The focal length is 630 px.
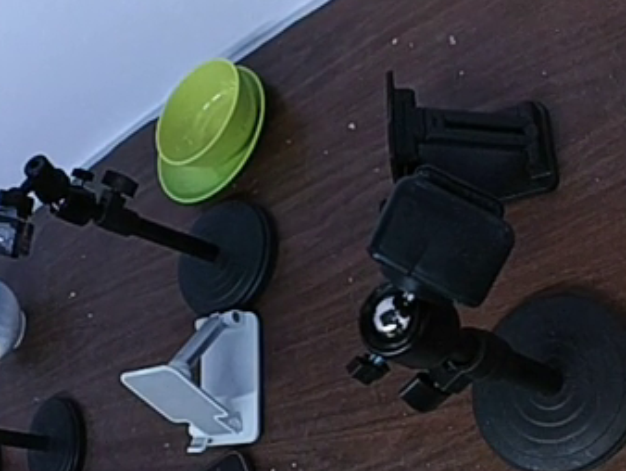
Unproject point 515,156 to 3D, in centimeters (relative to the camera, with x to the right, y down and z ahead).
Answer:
(13.8, -5.3, 41.0)

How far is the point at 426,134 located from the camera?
389mm

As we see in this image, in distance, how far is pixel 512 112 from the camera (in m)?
0.415

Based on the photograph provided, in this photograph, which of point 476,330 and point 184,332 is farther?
point 184,332

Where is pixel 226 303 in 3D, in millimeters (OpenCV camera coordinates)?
(-74, 58, 534)

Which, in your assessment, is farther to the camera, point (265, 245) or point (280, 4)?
point (280, 4)

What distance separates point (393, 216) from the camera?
0.167 metres

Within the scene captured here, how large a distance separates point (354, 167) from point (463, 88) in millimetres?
111

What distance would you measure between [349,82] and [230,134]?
0.116 m

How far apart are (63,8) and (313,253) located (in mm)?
378

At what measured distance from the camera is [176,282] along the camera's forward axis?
24.00 inches

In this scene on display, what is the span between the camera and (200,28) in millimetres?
656

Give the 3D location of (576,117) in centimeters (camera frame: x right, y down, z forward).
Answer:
(18.4, -8.1, 40.7)

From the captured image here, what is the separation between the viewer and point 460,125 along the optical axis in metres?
0.397

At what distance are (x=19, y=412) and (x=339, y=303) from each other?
0.503m

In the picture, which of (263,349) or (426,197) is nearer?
(426,197)

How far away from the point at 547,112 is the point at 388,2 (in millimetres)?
209

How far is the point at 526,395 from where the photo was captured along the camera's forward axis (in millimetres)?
350

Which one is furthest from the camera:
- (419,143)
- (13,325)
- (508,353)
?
(13,325)

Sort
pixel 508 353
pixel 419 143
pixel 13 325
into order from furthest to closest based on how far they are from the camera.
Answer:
1. pixel 13 325
2. pixel 419 143
3. pixel 508 353

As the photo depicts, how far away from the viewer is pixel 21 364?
0.759 meters

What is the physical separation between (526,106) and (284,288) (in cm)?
24.3

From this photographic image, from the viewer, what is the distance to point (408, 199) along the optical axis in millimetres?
166
